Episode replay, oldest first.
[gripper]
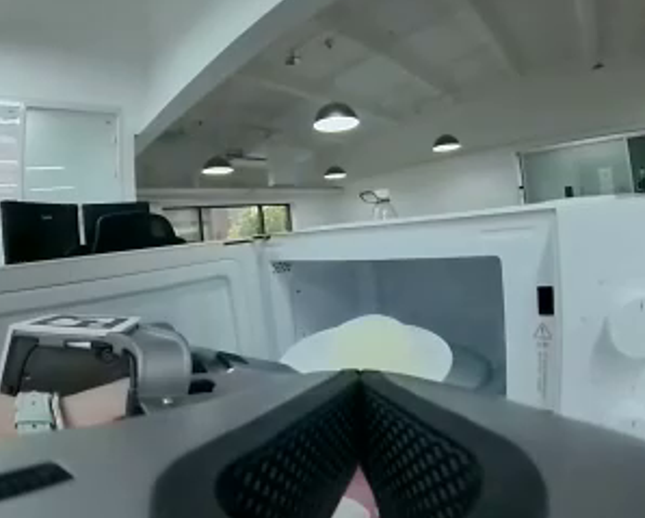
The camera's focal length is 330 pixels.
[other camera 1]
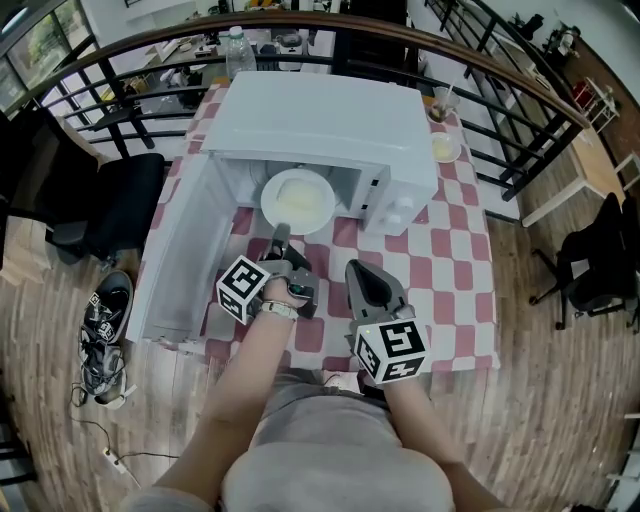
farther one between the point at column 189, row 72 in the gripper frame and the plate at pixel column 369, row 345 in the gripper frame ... The point at column 189, row 72 in the gripper frame
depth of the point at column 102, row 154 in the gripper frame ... 2.82 meters
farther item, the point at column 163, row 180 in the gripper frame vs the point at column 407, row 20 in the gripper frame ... The point at column 163, row 180 in the gripper frame
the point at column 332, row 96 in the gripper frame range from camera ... 4.77 meters
